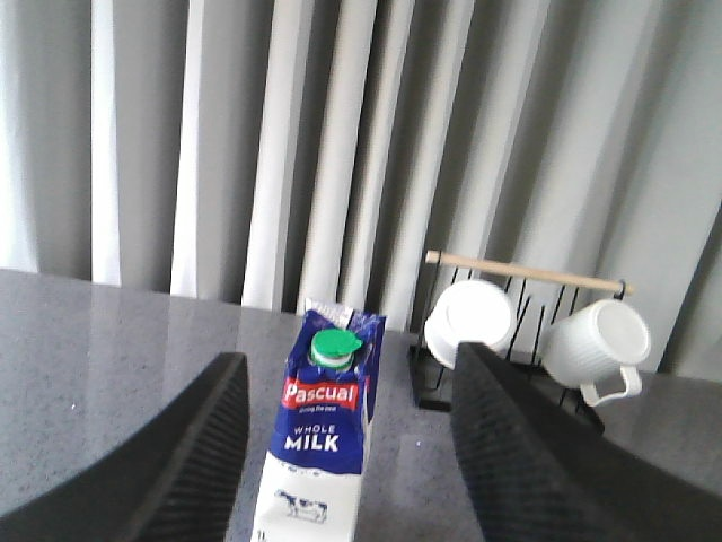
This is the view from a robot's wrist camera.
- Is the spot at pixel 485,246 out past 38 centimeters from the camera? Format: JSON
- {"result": true}
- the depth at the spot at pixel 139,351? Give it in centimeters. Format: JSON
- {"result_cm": 67.4}
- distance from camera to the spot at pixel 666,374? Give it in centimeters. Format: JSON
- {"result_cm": 86.7}
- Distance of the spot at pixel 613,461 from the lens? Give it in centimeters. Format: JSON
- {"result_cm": 7.4}
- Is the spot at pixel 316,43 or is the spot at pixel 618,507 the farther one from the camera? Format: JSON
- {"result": "spot at pixel 316,43"}
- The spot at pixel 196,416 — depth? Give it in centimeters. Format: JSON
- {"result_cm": 8.7}
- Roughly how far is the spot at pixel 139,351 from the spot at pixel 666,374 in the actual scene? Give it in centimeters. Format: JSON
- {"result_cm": 77.0}
